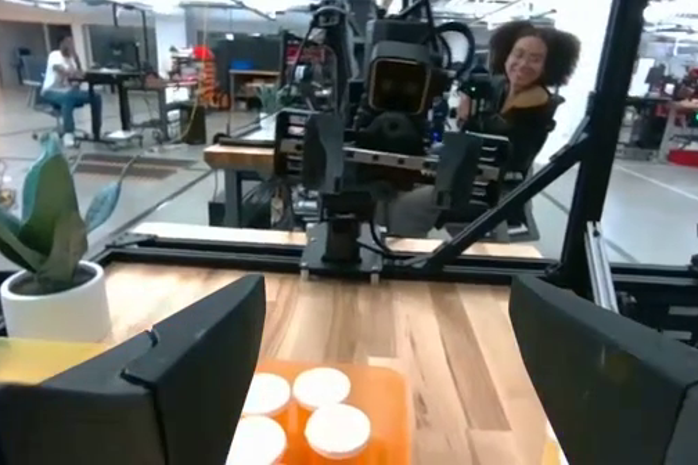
What would it take, sideways and vertically, for the arm to point at the white cap at (339, 425), in centimeters? Answer: left: 2.2 centimetres, down: 19.6 centimetres
Quick one: depth of the orange bin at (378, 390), in centimeters? Answer: ~39.4 centimetres
How far must I push the gripper forward so the fingertips line up with the white cap at (339, 425), in centimeters? Answer: ~15.7 centimetres
